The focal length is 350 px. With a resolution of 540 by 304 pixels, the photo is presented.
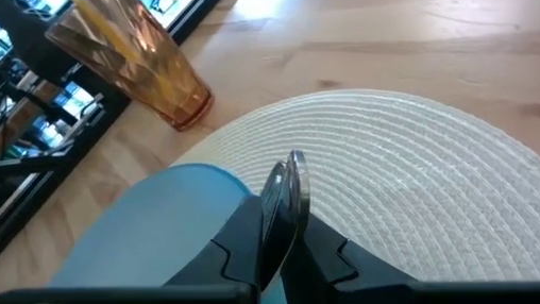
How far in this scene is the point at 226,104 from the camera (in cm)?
35.9

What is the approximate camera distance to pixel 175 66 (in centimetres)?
33.6

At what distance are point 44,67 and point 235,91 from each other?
30.6cm

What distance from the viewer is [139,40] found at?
0.998 ft

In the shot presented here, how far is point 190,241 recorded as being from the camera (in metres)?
0.23

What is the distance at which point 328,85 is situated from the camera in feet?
0.94

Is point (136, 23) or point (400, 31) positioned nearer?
point (400, 31)

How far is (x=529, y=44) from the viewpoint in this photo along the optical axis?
0.21m

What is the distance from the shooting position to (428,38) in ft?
0.83

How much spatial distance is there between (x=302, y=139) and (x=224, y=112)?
11.9 cm

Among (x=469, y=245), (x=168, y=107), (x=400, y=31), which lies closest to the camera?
(x=469, y=245)

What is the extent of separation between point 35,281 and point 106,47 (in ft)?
0.90

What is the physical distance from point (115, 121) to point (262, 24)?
0.27 metres

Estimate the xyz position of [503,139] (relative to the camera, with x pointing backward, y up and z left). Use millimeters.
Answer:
(-180, 6, -115)

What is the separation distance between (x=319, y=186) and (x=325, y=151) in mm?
28

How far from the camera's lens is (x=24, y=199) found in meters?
0.50

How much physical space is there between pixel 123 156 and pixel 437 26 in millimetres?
364

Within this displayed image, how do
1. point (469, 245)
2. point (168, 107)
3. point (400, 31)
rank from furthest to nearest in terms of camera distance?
point (168, 107), point (400, 31), point (469, 245)

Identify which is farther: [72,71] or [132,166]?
[72,71]

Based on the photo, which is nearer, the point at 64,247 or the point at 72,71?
the point at 64,247

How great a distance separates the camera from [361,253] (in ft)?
0.24

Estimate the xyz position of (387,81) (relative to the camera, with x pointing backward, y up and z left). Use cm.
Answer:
(-25.1, 5.0, -8.2)

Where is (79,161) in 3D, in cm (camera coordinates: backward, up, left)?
(-51.2, -1.4, 29.5)
